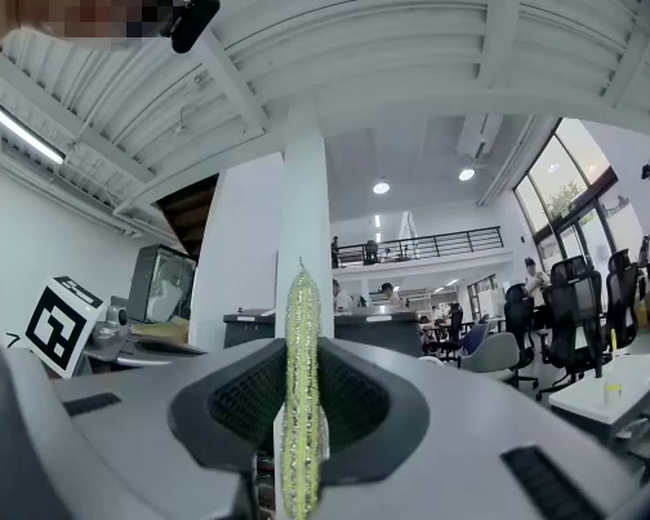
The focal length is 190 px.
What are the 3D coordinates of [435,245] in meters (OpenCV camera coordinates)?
(3.306, -0.383, 5.537)

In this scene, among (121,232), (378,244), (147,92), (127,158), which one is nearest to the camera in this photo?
(147,92)

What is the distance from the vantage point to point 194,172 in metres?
1.534

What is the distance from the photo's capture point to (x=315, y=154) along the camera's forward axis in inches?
40.37

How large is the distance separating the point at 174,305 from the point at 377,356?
234.7 cm

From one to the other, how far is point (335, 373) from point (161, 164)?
8.362ft

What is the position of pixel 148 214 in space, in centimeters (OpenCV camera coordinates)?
(-258.4, -63.2, 216.7)

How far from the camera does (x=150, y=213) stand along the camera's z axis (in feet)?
6.902

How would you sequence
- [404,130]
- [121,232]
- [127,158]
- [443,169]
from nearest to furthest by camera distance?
[127,158], [121,232], [404,130], [443,169]

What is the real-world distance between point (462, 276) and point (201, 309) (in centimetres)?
679.1

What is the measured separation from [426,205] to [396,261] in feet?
6.448

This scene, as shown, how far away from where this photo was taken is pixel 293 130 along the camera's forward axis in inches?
44.31

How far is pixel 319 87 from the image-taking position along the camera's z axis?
45.77 inches

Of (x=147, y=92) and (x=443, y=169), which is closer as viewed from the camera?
(x=147, y=92)

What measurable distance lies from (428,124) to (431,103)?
3.407 m

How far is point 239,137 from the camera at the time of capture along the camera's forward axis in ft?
4.249

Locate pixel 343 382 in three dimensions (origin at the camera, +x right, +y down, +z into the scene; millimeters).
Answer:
(9, 56, 83)

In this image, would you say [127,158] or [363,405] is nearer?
[363,405]

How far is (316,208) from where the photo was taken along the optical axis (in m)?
0.915

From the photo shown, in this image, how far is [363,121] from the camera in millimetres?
1225

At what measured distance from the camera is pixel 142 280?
5.089 feet

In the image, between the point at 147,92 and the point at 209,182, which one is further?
the point at 209,182

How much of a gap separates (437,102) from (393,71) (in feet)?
1.270
